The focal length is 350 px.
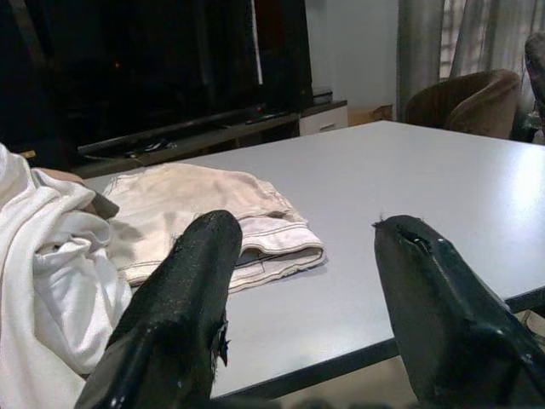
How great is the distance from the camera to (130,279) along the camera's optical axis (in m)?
0.29

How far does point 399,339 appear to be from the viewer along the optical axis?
0.08m

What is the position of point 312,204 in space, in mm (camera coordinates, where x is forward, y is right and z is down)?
(461, 50, -1)

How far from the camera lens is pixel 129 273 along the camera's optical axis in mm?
303

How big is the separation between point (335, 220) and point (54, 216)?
0.28 m

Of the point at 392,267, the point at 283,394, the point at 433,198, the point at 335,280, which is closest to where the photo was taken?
the point at 392,267

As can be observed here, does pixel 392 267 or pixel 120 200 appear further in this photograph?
pixel 120 200

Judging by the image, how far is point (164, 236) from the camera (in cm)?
37.1

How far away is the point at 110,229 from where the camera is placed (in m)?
0.32

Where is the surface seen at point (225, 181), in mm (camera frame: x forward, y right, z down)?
(560, -78, -38)

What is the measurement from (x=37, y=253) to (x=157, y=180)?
0.41 metres

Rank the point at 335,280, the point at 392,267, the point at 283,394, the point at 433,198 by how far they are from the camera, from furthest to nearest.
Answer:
the point at 433,198, the point at 335,280, the point at 283,394, the point at 392,267

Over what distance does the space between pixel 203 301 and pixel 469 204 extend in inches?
15.82

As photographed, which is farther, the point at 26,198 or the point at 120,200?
the point at 120,200

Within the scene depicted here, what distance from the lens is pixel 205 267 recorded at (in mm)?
72

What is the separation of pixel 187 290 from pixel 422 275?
4.6 cm

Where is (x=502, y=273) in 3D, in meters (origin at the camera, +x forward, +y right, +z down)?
(0.271, 0.179, 0.054)

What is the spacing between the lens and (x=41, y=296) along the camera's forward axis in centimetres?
20.0

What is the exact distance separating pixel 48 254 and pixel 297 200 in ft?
1.04

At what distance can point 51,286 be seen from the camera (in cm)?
20.9

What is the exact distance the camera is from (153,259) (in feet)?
1.09

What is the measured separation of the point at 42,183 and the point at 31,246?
13.3 cm

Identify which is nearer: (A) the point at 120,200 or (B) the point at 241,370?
(B) the point at 241,370
